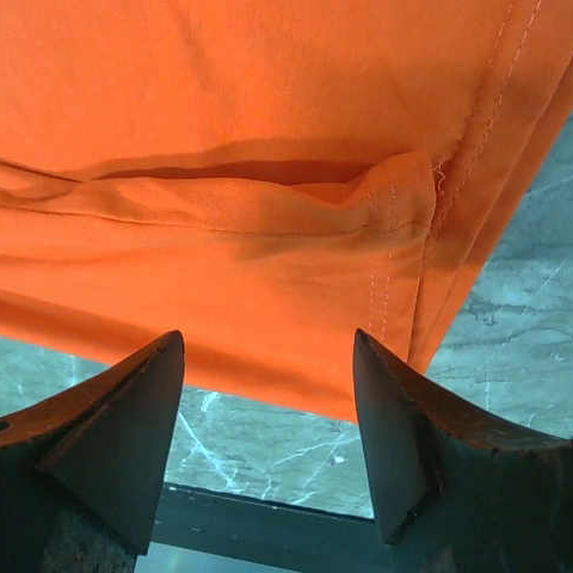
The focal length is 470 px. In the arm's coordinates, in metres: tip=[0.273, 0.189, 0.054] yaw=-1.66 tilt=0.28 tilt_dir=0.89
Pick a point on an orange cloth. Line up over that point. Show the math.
Orange cloth: at (94, 119)
Where the gripper would land: (290, 276)
Gap right in the image ≈ -0.069 m
Gap up in the image ≈ 0.051 m
Image right, in the arm's axes = (cos(yaw), sin(yaw)) = (cos(-1.66), sin(-1.66)) = (-0.089, -0.996)
Image up, in the arm's axes = (-sin(yaw), cos(yaw)) = (0.996, -0.089)
Move = gap right · image right + gap up · image up = -0.069 · (-0.089, -0.996) + 0.051 · (0.996, -0.089) = (0.057, 0.064) m
New position = tip + move = (0.273, 0.189) + (0.057, 0.064) = (0.330, 0.253) m
Distance to move = √(0.057² + 0.064²) = 0.086 m
Lined up already (within 0.02 m)? 0.086 ≥ 0.02, so no
